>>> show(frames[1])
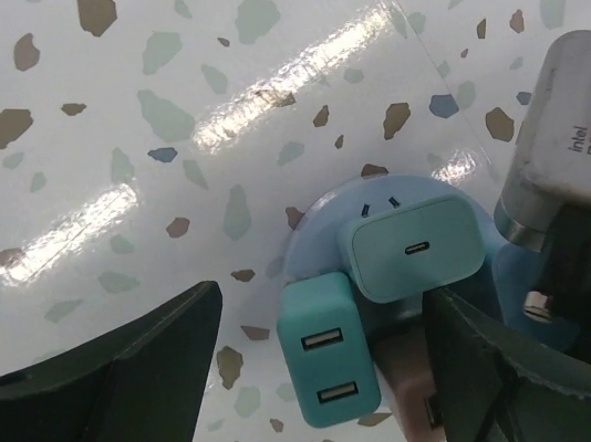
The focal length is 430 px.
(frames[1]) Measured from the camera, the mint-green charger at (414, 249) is 0.134 m away.
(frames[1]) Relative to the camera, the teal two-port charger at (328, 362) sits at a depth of 0.129 m.
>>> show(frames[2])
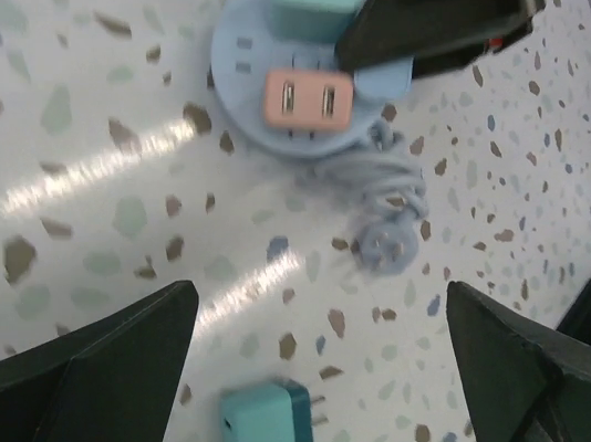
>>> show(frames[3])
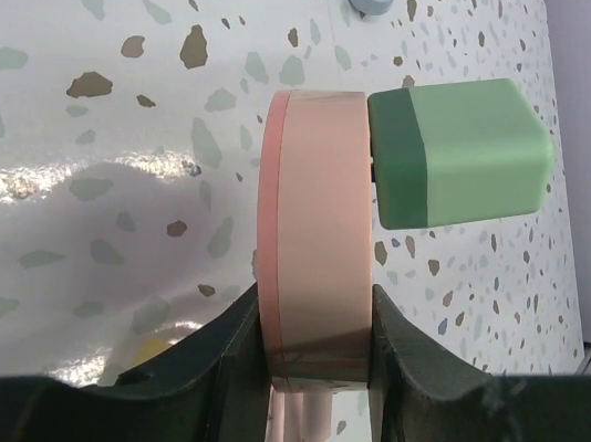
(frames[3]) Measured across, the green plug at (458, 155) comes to 0.044 m.
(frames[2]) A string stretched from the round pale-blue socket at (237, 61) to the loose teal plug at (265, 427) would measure 0.192 m.
